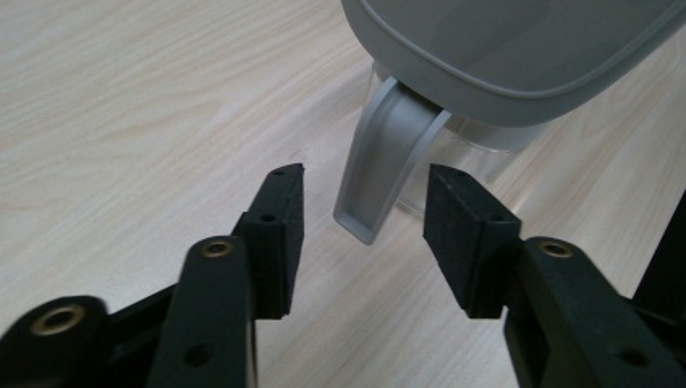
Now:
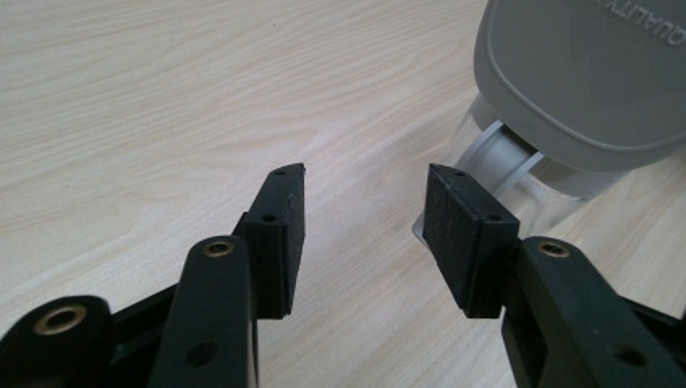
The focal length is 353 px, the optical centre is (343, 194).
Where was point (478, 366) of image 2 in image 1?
[404, 348]
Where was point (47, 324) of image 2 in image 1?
on the gripper
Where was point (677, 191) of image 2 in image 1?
[636, 120]
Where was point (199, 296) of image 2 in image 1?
on the gripper
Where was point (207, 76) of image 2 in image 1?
[92, 54]
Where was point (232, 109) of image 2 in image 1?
[121, 89]
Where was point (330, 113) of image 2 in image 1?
[239, 80]
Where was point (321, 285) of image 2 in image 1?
hidden
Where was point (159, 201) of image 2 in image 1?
[32, 208]
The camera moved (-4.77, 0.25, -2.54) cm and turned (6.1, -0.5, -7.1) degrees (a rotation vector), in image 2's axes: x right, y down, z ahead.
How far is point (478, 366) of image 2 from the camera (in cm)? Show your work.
Match in image 1: (404, 348)
Lens distortion: small
Corrected for the turn = (404, 348) rotated by (-6.1, 0.5, 7.1) degrees = (388, 402)
Disparity in x = 388 - 478 = -90 px
Pixels from centre = 388 - 343 = 45 px
Depth = (focal length × move right - pixels from centre × move ahead) / disparity = (353 × (-4.77) - 45 × (-2.54)) / (-90) = (-1683.81 - (-114.3)) / (-90) = -1569.51 / (-90) = 17.4 cm
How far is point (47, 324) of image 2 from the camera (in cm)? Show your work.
Match in image 1: it moves with the camera, so can't triangulate
Depth by eye ≈ 5.7 cm
